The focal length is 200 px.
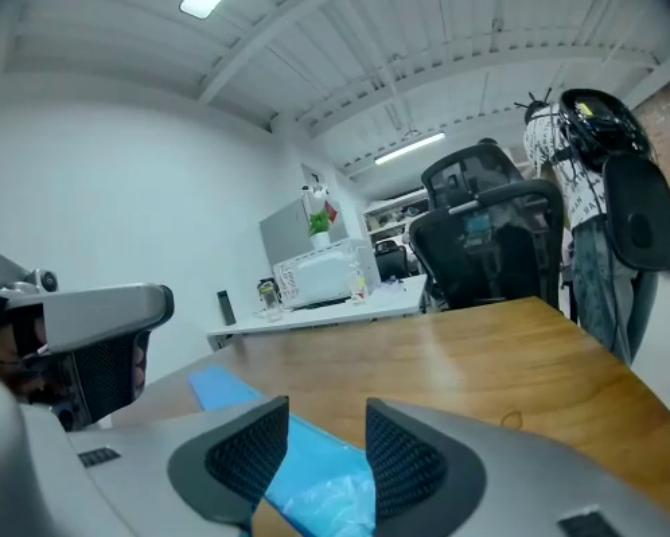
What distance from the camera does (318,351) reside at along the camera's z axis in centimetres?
43.3

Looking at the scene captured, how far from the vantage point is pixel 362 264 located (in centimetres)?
86.2

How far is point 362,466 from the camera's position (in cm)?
12.2

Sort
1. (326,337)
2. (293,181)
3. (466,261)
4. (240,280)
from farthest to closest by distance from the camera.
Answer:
(293,181) > (240,280) > (466,261) > (326,337)

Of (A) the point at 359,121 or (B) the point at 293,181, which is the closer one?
(B) the point at 293,181

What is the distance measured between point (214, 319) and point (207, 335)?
0.114 meters

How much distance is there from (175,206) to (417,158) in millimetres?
4165

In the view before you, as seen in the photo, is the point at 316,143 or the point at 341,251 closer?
the point at 341,251

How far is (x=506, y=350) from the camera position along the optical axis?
0.217 meters

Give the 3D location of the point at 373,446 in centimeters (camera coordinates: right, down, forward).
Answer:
(2.1, 9.2, 8.1)

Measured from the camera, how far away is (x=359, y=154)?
3.611 meters

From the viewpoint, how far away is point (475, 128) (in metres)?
2.817

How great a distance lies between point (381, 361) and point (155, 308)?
315 mm

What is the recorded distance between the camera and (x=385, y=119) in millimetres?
2678

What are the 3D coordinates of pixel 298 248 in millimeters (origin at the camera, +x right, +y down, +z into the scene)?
(-276, -154, 1505)

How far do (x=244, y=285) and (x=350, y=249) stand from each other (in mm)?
962

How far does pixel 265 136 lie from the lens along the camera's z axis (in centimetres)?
204.7

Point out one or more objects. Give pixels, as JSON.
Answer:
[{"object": "bag", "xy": [322, 490]}]
